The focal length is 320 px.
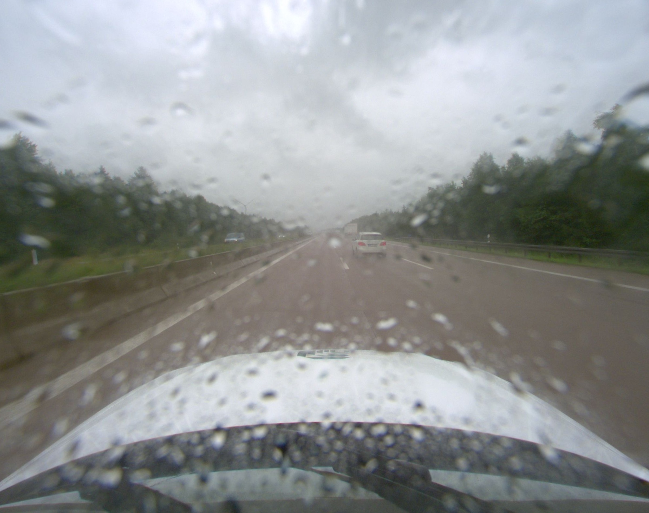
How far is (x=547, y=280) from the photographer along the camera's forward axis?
9.72m

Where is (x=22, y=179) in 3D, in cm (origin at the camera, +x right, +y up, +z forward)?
(-4423, 1112, 4453)

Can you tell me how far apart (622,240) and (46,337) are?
37618 millimetres

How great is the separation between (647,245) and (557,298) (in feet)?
89.7

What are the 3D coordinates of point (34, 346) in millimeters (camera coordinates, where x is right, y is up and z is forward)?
(-3749, -1139, 4108)

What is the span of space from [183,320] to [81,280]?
1.72 meters

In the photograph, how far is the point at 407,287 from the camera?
8.82 metres

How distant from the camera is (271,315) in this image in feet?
19.1

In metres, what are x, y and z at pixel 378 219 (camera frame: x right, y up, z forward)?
(2.89, 2.05, 17.07)

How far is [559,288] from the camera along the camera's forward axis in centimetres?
838

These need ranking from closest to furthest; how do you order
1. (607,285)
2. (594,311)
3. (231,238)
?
1. (594,311)
2. (607,285)
3. (231,238)

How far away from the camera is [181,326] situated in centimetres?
522

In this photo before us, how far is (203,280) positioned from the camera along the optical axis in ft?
31.7

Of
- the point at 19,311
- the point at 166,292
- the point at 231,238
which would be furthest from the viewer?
the point at 231,238

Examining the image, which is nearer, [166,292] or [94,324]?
[94,324]

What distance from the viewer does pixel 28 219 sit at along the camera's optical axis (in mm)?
43014

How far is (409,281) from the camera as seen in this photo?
9.74 m

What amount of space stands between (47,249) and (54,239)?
70.0 inches

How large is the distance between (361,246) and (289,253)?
8.31 metres

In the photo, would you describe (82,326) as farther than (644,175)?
No

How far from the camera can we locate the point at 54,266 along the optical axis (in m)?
6.53

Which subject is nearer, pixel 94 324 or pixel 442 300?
pixel 94 324

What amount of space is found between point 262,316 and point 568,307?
6.09 meters
